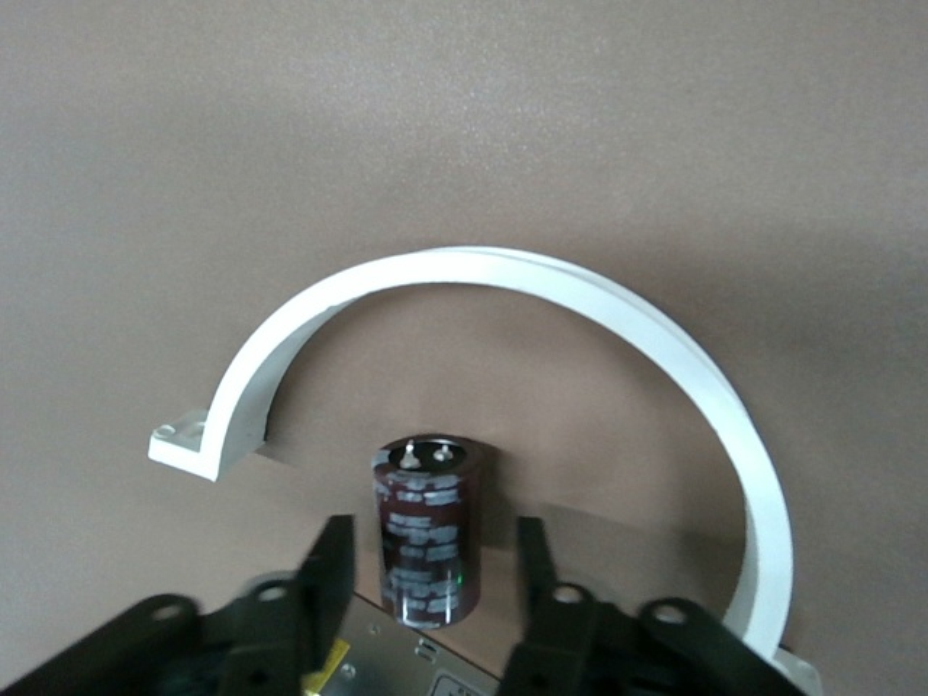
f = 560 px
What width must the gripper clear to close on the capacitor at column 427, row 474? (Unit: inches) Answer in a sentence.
From the image, the width of the capacitor at column 427, row 474 is estimated at 1.1 in.
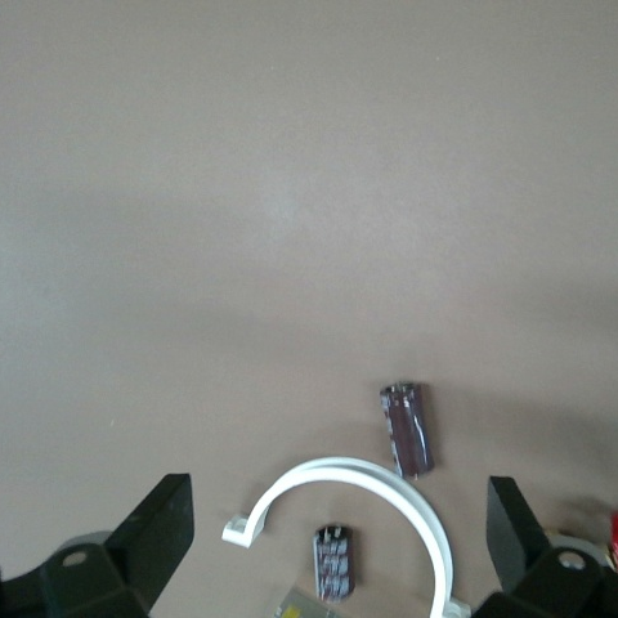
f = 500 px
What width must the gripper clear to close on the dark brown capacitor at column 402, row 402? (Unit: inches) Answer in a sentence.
From the image, the width of the dark brown capacitor at column 402, row 402 is estimated at 1.0 in.
